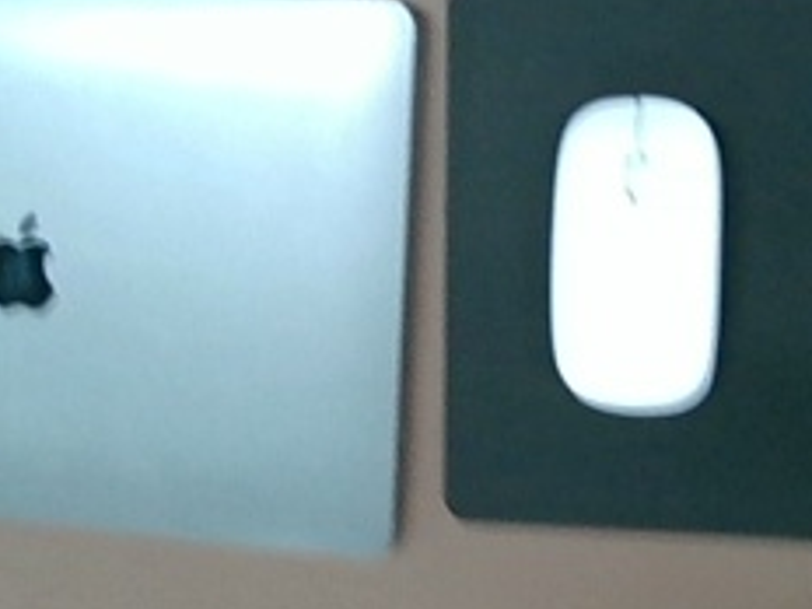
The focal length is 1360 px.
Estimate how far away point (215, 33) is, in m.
0.502
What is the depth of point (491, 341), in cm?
51.1
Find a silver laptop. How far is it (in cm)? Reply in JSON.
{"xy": [33, 250], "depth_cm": 52.0}
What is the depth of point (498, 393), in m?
0.513
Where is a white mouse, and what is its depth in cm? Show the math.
Location: (638, 155)
Edges: (631, 415), (640, 96)
Size in the image = sqrt((640 - 631)^2 + (415 - 96)^2) = 319 px
Real size ≈ 11.7 cm
Distance from the camera = focal length * real size / size in the image = 1360 * 11.7 / 319 = 49.9 cm
